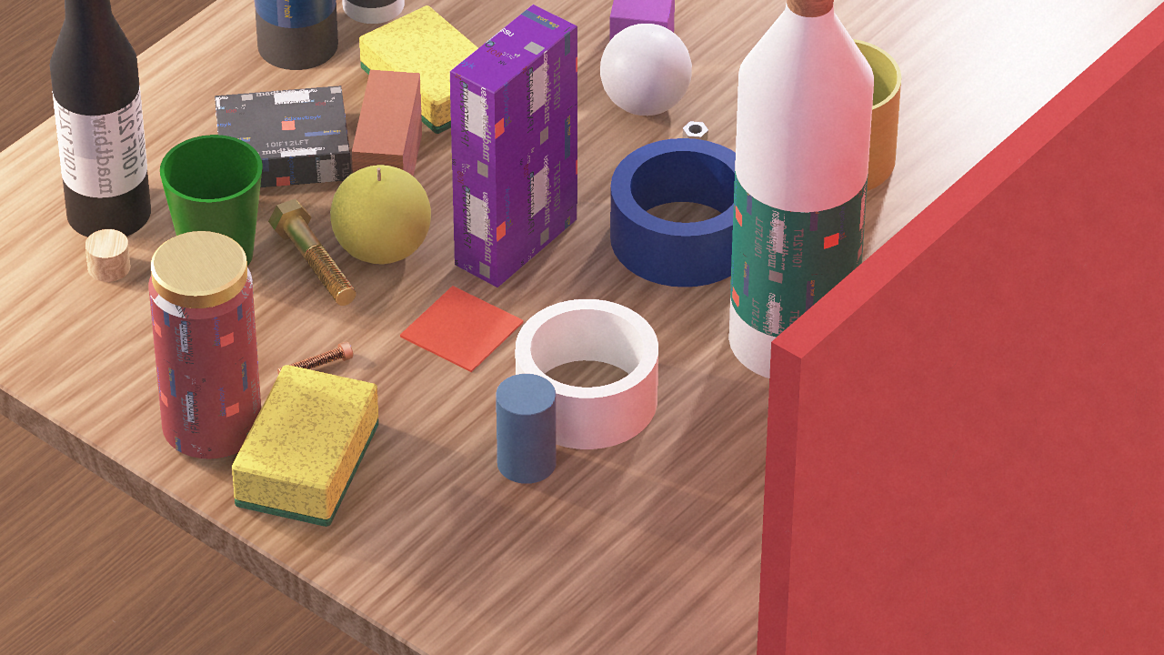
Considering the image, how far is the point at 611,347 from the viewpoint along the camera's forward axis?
279.9 cm

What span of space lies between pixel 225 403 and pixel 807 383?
62.2 centimetres

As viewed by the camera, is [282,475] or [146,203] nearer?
[282,475]

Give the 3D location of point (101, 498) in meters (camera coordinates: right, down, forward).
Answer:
(-0.465, 0.166, 3.974)

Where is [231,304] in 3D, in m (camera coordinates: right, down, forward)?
(-0.226, -0.015, 2.653)

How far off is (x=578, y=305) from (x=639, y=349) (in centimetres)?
5.2

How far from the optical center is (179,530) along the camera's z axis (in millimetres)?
3943

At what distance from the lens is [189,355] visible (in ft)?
8.76

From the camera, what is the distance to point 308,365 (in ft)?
9.18

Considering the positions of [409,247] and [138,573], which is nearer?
[409,247]

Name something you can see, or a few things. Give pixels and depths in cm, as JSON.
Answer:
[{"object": "bolt", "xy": [326, 357], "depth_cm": 280.2}, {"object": "box", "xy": [515, 145], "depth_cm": 279.6}]

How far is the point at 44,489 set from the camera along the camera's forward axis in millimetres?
3983

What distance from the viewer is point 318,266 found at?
285.6 centimetres

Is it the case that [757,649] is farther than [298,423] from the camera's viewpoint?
No

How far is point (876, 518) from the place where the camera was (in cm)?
234.6

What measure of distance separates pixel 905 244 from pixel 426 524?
0.57 meters

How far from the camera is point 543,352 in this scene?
109.74 inches

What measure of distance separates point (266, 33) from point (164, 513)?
446mm
